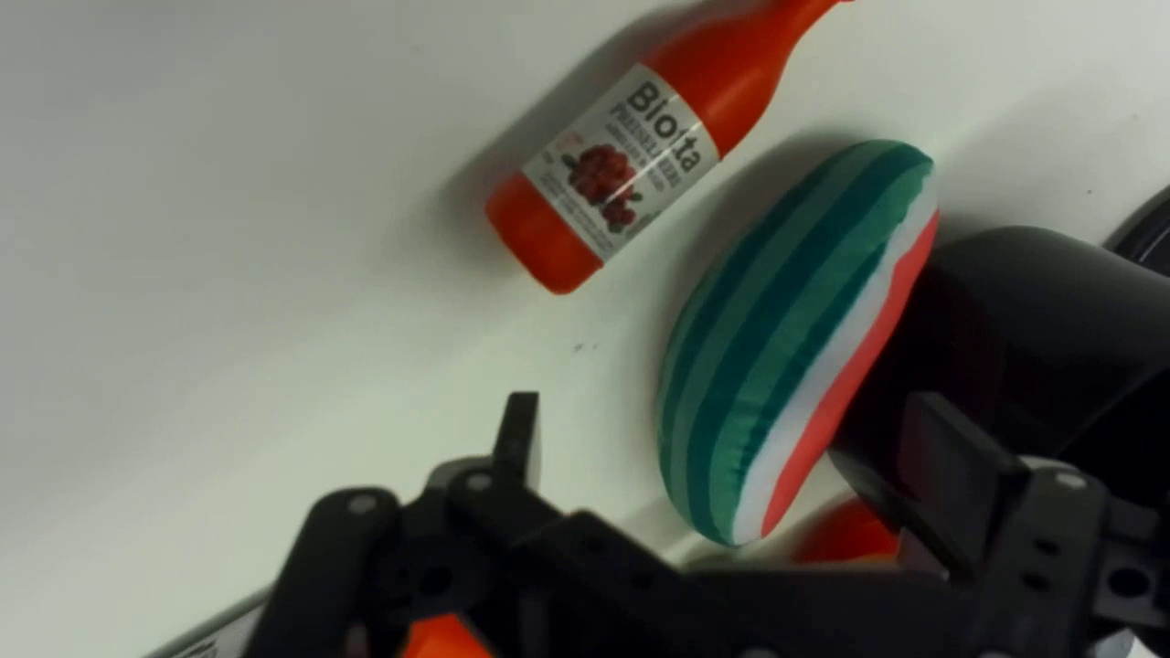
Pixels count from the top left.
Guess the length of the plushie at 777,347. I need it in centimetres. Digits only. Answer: 12.4
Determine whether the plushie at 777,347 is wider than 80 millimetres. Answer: nope
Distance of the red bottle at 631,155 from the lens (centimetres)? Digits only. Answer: 15.2
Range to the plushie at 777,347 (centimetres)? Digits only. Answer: 17.2
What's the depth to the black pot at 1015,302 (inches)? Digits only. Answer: 7.2
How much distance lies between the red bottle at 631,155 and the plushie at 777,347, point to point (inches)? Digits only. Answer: 2.4
